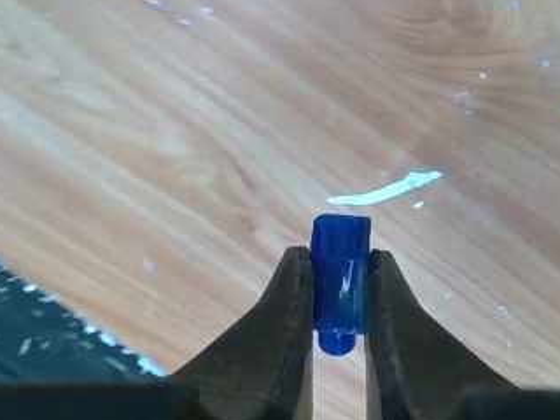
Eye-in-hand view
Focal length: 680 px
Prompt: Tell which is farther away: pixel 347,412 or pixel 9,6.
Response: pixel 347,412

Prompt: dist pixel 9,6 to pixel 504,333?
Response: 0.176m

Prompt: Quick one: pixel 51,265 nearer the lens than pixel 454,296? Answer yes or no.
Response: no

